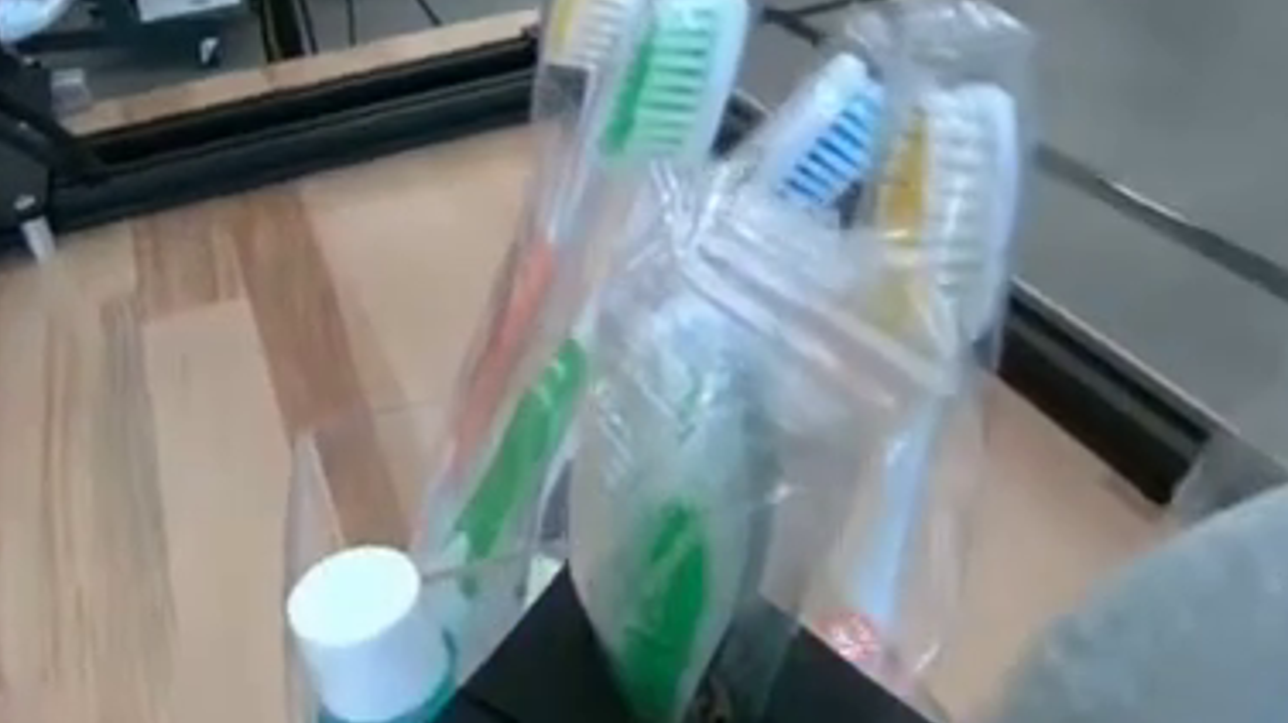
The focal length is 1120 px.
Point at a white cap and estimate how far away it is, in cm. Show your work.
Pixel: (368, 635)
Endpoints: (336, 557), (402, 715)
Span in the image = √((402 - 336)² + (715 - 557)²) = 171 px
Actual span ≈ 2.8 cm
Distance from the camera = focal length × actual span / span in the image = 1120 × 2.8 / 171 = 18.3 cm
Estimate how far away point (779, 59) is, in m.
2.912
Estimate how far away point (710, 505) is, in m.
0.076
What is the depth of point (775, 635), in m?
0.080
